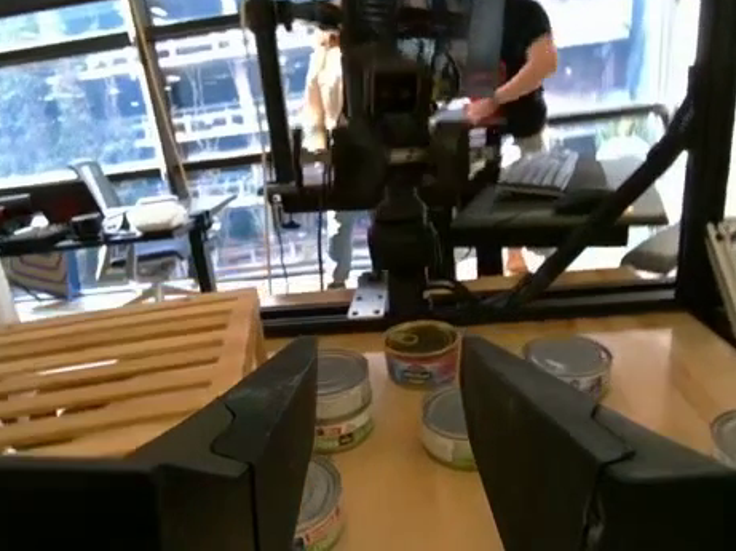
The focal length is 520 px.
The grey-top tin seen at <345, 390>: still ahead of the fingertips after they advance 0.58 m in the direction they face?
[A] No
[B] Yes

[A] No

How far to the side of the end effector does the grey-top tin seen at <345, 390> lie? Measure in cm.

1.1 cm to the left

